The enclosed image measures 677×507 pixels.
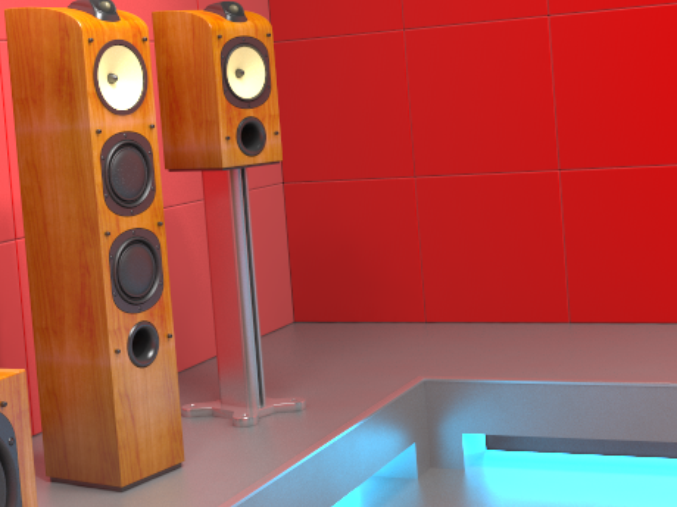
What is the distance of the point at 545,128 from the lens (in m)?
4.20

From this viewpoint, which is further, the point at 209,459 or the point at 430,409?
the point at 430,409

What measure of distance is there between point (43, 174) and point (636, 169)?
2053mm

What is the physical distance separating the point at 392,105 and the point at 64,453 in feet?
6.43

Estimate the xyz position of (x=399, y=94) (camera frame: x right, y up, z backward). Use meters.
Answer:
(0.21, 0.54, -4.40)

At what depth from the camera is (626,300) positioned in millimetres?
4183

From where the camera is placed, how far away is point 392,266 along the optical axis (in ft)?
14.8

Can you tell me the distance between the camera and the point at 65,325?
2817 millimetres

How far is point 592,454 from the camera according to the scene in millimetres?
3671

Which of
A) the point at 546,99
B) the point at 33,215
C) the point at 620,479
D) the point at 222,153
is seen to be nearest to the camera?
the point at 33,215

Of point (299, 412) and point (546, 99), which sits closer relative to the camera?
point (299, 412)

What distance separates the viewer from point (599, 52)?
410 cm

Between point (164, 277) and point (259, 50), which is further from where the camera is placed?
point (259, 50)

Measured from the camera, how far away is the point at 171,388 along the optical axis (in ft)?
9.56

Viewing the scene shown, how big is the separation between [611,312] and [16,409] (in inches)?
93.7

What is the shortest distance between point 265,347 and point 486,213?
850 millimetres

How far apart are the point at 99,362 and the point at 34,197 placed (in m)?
0.38

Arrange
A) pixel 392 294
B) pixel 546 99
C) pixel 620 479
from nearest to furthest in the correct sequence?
1. pixel 620 479
2. pixel 546 99
3. pixel 392 294

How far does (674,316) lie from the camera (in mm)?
4128

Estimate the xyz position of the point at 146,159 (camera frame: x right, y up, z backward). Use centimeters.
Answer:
(-42, 21, -283)

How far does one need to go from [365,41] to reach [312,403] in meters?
1.48

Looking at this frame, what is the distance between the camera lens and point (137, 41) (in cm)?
281

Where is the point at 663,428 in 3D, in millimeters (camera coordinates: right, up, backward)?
(830, -446, -3383)
